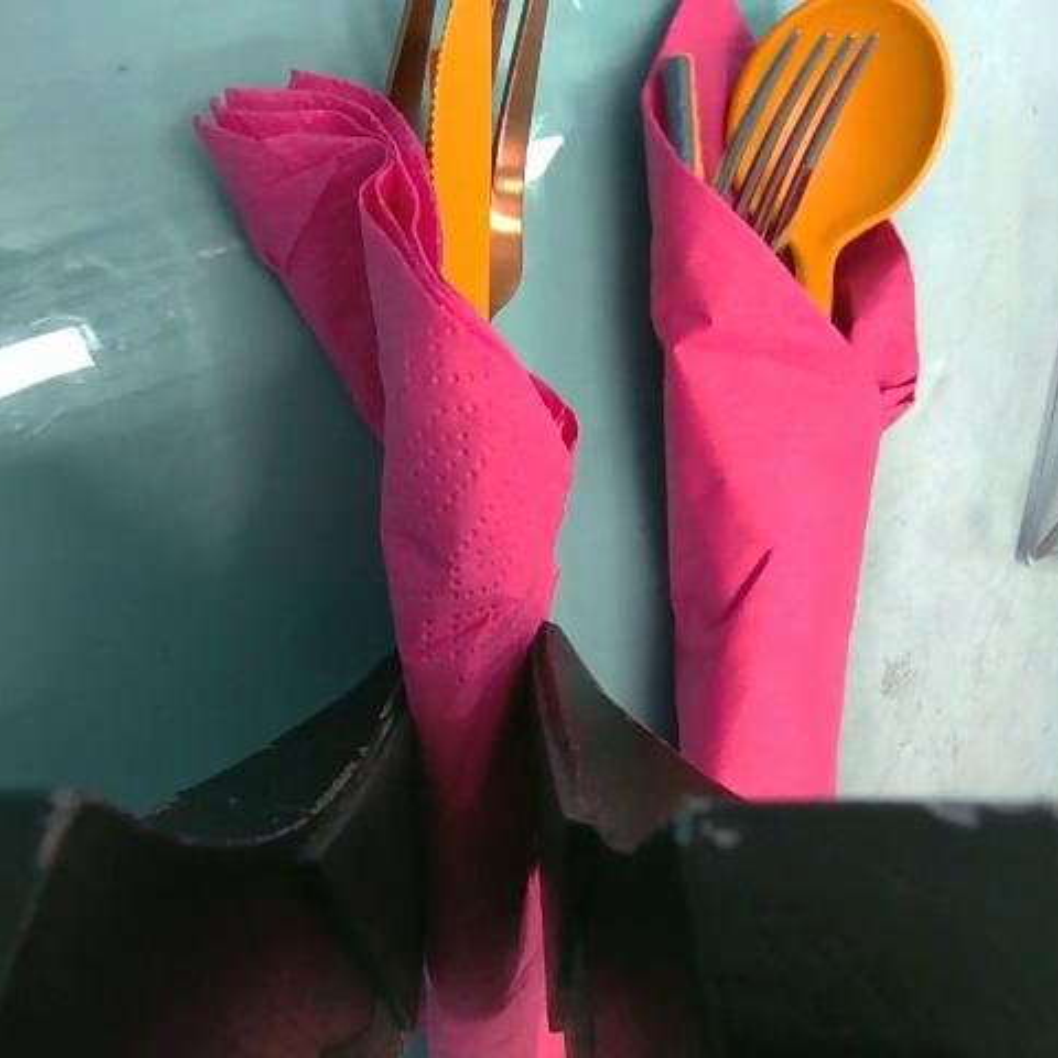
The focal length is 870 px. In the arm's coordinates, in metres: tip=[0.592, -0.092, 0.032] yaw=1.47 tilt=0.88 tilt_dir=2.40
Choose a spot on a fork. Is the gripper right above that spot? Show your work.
Fork: at (779, 170)
Spot straight below the gripper: (454, 619)
Gap right in the image ≈ 0.059 m
Gap up in the image ≈ 0.081 m
Image right, in the arm's axes = (cos(yaw), sin(yaw)) = (cos(1.47), sin(1.47)) = (0.101, 0.995)
Image up, in the arm's axes = (-sin(yaw), cos(yaw)) = (-0.995, 0.101)
Move = gap right · image right + gap up · image up = 0.059 · (0.101, 0.995) + 0.081 · (-0.995, 0.101) = (-0.075, 0.067) m
New position = tip + move = (0.592, -0.092) + (-0.075, 0.067) = (0.517, -0.025) m
Length of the move = √((-0.075)² + 0.067²) = 0.101 m
Lined up (within 0.02 m)? 0.101 ≥ 0.02, so no
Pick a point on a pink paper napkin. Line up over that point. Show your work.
Pink paper napkin: at (779, 397)
Spot straight below the gripper: (454, 619)
Gap right in the image ≈ 0.050 m
Gap up in the image ≈ 0.040 m
Image right, in the arm's axes = (cos(yaw), sin(yaw)) = (cos(1.47), sin(1.47)) = (0.101, 0.995)
Image up, in the arm's axes = (-sin(yaw), cos(yaw)) = (-0.995, 0.101)
Move = gap right · image right + gap up · image up = 0.050 · (0.101, 0.995) + 0.040 · (-0.995, 0.101) = (-0.035, 0.054) m
New position = tip + move = (0.592, -0.092) + (-0.035, 0.054) = (0.557, -0.038) m
Length of the move = √((-0.035)² + 0.054²) = 0.064 m
Lined up to begin with (within 0.02 m)? 0.064 ≥ 0.02, so no
